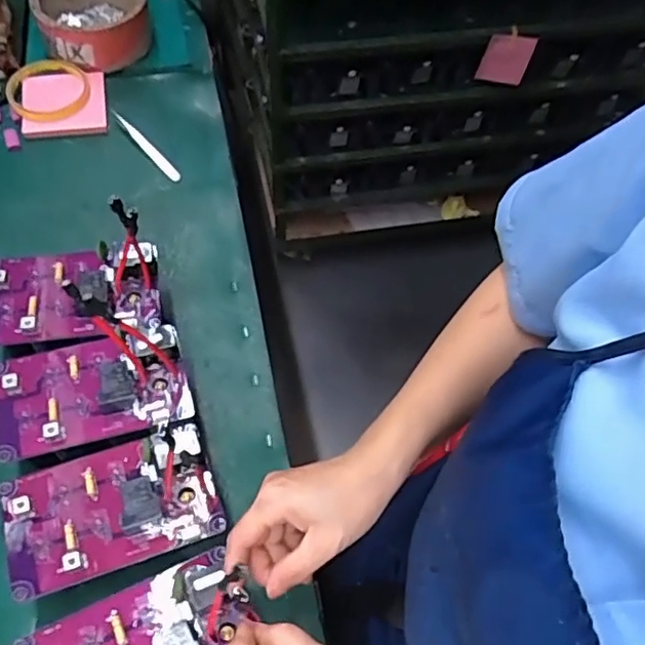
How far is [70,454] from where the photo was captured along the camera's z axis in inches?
17.01

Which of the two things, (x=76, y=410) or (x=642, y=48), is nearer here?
(x=76, y=410)

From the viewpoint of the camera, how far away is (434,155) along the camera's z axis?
1.352m

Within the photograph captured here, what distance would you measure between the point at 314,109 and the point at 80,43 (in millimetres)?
567

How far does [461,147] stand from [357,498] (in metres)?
1.148

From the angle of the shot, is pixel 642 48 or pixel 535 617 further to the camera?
pixel 642 48

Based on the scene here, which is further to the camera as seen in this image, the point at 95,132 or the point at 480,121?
the point at 480,121

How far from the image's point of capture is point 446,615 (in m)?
0.264

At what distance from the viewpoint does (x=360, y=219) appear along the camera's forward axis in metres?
1.441

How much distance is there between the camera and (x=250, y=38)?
4.235ft

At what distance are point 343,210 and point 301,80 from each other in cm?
34.4

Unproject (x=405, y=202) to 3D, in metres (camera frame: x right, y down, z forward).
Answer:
(0.190, -0.270, 1.452)

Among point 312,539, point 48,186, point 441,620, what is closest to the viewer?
point 441,620

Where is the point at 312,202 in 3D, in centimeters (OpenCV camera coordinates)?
(-2.3, -25.6, 137.2)

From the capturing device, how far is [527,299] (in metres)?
0.358

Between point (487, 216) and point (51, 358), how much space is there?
1.215 meters

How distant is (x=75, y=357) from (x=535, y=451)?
36.3cm

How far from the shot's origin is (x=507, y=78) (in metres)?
1.180

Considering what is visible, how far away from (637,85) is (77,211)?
4.064 feet

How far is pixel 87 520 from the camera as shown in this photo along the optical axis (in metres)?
0.403

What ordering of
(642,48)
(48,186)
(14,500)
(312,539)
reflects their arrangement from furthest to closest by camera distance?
1. (642,48)
2. (48,186)
3. (14,500)
4. (312,539)

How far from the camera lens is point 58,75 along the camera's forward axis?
2.295ft

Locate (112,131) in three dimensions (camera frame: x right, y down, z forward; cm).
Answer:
(-22.1, -19.8, 66.9)
